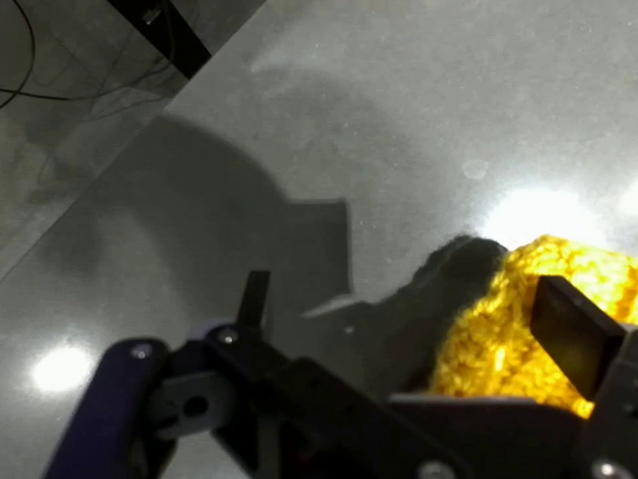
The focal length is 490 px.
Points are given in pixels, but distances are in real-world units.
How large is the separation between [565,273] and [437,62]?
4.77 inches

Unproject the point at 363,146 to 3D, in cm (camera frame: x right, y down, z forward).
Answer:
(2.1, -4.5, 23.3)

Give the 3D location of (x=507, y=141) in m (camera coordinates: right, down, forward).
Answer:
(0.087, -0.045, 0.227)

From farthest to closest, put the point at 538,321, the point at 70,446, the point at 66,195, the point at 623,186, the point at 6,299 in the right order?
the point at 66,195
the point at 6,299
the point at 623,186
the point at 538,321
the point at 70,446

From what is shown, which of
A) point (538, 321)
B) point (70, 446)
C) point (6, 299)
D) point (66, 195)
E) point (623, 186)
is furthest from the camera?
point (66, 195)

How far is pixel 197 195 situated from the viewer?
0.789 ft

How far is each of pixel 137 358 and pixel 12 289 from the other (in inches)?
7.37

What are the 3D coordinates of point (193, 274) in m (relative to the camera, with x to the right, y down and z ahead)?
(-0.062, 0.017, 0.240)

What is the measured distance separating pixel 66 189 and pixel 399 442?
1253 millimetres

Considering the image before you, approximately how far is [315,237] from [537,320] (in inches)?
4.28

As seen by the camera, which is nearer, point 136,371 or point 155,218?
point 136,371

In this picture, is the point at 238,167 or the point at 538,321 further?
the point at 238,167

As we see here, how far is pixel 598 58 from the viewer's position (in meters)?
0.22

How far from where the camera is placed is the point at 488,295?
6.64 inches

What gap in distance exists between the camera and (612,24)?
223 mm

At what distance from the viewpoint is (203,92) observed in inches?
9.51

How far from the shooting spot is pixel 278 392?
88 millimetres

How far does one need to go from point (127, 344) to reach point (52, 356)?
171 mm

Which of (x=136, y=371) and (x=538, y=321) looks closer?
(x=136, y=371)

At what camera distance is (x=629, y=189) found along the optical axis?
0.724 ft

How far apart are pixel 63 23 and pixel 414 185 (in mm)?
1229

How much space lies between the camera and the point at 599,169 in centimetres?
22.2

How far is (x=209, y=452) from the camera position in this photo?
237mm
